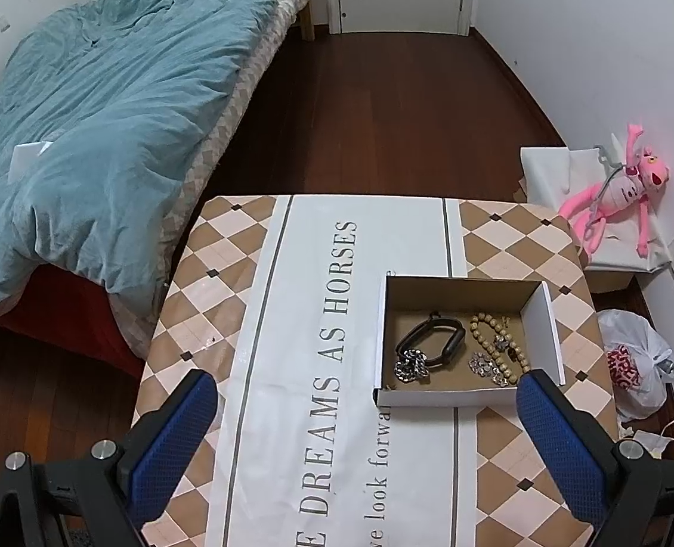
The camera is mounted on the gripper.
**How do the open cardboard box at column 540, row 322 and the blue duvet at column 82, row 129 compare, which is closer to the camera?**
open cardboard box

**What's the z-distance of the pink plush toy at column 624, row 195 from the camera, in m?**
0.71

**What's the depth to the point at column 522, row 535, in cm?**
26

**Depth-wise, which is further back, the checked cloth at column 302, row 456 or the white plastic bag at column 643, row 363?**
white plastic bag

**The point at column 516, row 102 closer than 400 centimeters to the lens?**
Yes

